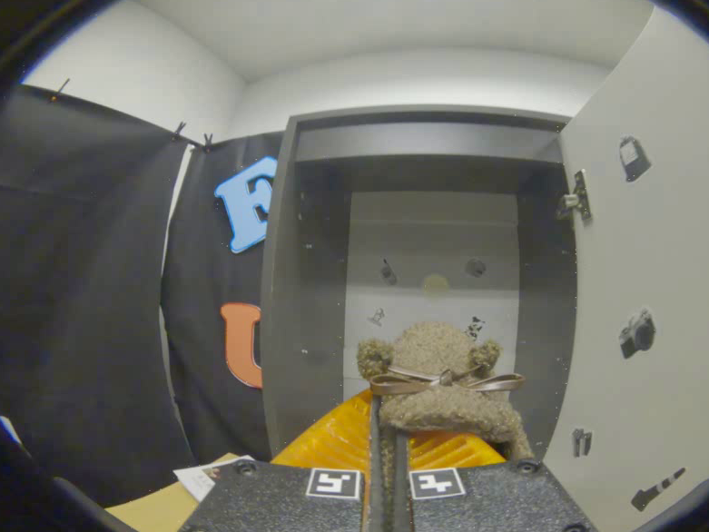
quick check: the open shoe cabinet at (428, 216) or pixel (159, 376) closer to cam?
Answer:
the open shoe cabinet at (428, 216)
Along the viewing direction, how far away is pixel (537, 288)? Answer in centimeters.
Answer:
40.2cm
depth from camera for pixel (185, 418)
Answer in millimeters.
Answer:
790mm
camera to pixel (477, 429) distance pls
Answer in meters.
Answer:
0.089m
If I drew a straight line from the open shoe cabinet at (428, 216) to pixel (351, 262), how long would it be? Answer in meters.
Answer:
0.183m
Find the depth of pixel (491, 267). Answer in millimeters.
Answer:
514mm
